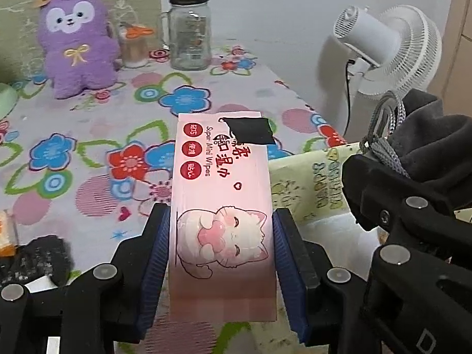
Thinking about the actual objects, which is larger, the purple plush or the pink packet? purple plush
From the pink packet, which vertical direction in the image leads to the purple plush? Say up or down. up
In the photo, does the pink packet lie right or left of the purple plush? right
Tell me whether the pink packet has to head closer to the camera or farther from the camera to reach the purple plush. farther
